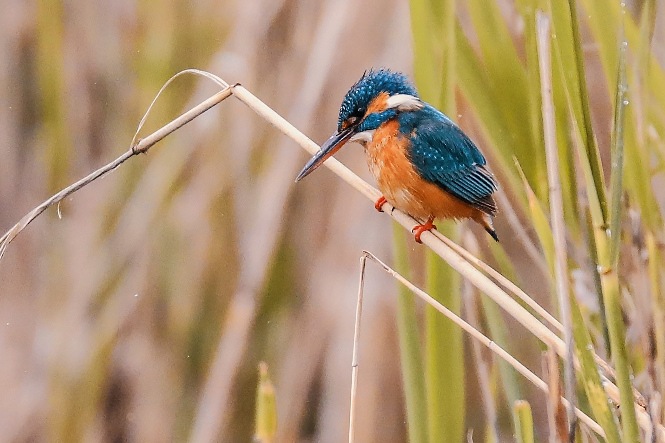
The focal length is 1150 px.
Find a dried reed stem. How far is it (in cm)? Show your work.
Pixel: (481, 339)
Edges: (363, 250), (603, 431)
Size in pixels = √((603 - 363)² + (431 - 250)²) = 301 px
Physical size ≈ 14.4 cm
Depth = focal length · physical size / size in pixels = 1150 · 14.4 / 301 = 55.0 cm
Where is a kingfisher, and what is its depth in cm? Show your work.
Pixel: (412, 153)
Edges: (344, 96), (497, 238)
Size in pixels = √((497 - 344)² + (238 - 96)²) = 209 px
Physical size ≈ 11.6 cm
Depth = focal length · physical size / size in pixels = 1150 · 11.6 / 209 = 63.8 cm
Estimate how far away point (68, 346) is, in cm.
94.4
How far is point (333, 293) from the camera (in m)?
0.934
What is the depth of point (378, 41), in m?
0.930
